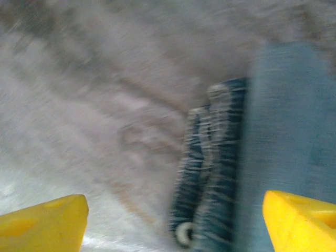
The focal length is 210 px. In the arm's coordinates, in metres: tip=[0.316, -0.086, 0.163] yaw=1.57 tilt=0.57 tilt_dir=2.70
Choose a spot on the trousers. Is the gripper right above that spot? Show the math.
Trousers: pixel (289, 131)
Where the gripper would land: (140, 165)
Offset right in the picture ≈ 0.120 m
Offset up in the picture ≈ 0.036 m
Picture right, in the arm's axes = (cos(yaw), sin(yaw)) = (cos(1.57), sin(1.57)) = (0.001, 1.000)
Picture up, in the arm's axes = (-sin(yaw), cos(yaw)) = (-1.000, 0.001)
Move = offset right · picture right + offset up · picture up = 0.120 · (0.001, 1.000) + 0.036 · (-1.000, 0.001) = (-0.036, 0.120) m
Target = tip + move = (0.316, -0.086) + (-0.036, 0.120) = (0.280, 0.034) m
Length of the move = √((-0.036)² + 0.120²) = 0.125 m
Lined up (within 0.02 m)? 0.125 ≥ 0.02, so no
